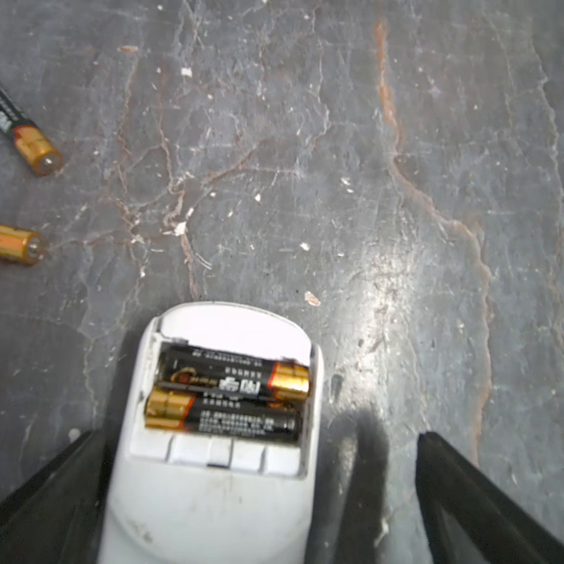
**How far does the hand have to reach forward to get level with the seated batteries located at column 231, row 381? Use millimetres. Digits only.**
7

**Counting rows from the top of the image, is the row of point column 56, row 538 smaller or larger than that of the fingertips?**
Larger

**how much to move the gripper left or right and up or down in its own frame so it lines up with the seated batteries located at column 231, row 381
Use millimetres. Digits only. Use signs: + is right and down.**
(-7, -20)

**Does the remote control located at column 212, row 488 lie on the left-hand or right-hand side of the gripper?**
left

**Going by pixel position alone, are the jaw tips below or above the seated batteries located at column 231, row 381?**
Below

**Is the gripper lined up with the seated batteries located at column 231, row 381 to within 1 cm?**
No

